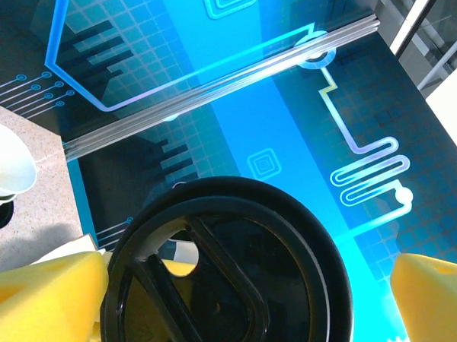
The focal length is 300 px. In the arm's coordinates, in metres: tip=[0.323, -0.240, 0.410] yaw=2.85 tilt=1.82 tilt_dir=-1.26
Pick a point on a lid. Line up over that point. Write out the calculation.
Lid: at (229, 266)
Spot straight below the gripper: (247, 267)
Offset right in the picture ≈ -0.003 m
Offset up in the picture ≈ 0.000 m
Picture right, in the arm's axes = (cos(yaw), sin(yaw)) = (cos(2.85), sin(2.85)) = (-0.958, 0.287)
Picture up, in the arm's axes = (-sin(yaw), cos(yaw)) = (-0.287, -0.958)
Move = offset right · picture right + offset up · picture up = -0.003 · (-0.958, 0.287) + 0.000 · (-0.287, -0.958) = (0.003, -0.001) m
Target = tip + move = (0.323, -0.240) + (0.003, -0.001) = (0.326, -0.241) m
Length of the move = √(0.003² + (-0.001)²) = 0.003 m
Lined up before moving (within 0.02 m)? 0.003 < 0.02, so yes
